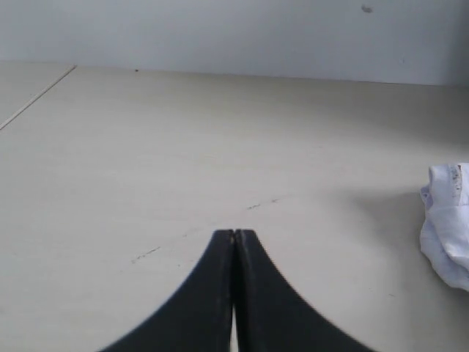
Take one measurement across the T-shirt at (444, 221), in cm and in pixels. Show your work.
Physical span ≈ 9.9 cm
Edge pixels: (444, 164), (444, 281)
Apparent span = 281 - 164 = 117 px
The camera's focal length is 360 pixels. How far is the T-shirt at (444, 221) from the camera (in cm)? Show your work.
Distance from the camera = focal length * physical span / apparent span = 360 * 9.9 / 117 = 30.5 cm
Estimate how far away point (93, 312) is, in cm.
28.1
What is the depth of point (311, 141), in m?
0.49
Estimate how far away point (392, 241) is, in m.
0.34
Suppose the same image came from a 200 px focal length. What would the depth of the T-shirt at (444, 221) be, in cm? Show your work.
Distance from the camera = focal length * physical span / apparent span = 200 * 9.9 / 117 = 16.9 cm
